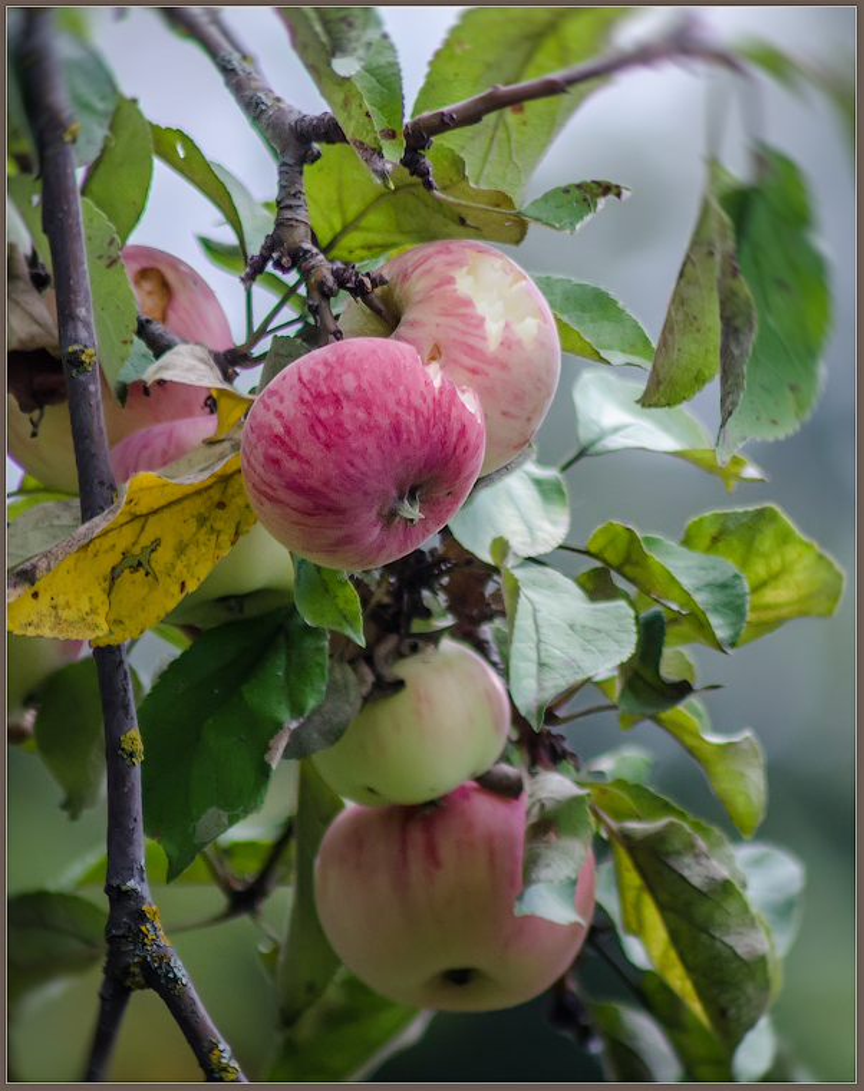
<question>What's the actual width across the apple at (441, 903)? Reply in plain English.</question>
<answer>The apple at (441, 903) has a width of 7.4 centimeters.</answer>
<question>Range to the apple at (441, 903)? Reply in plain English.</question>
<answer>The distance from the camera to the apple at (441, 903) is 38.6 centimeters.</answer>
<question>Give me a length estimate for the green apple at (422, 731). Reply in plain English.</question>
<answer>Tip to tip, the green apple at (422, 731) measures about 5.2 centimeters.</answer>
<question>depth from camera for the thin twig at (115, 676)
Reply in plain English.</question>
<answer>From the viewpoint of this photo, the thin twig at (115, 676) is 31.6 centimeters away.</answer>
